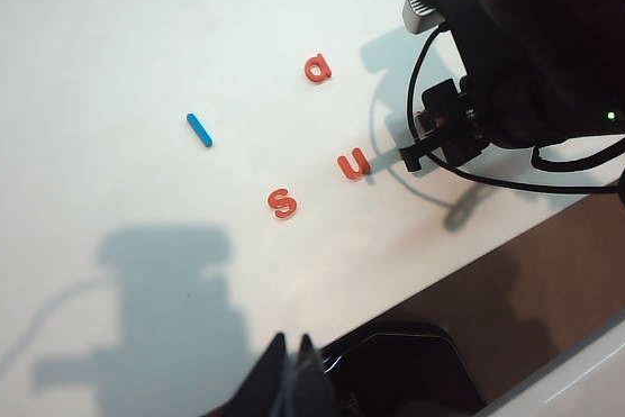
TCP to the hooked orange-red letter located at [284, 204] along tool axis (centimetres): 28.1
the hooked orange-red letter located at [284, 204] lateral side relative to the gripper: left
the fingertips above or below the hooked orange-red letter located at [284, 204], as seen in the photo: below
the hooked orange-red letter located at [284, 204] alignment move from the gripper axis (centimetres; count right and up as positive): [-4.0, -16.5]
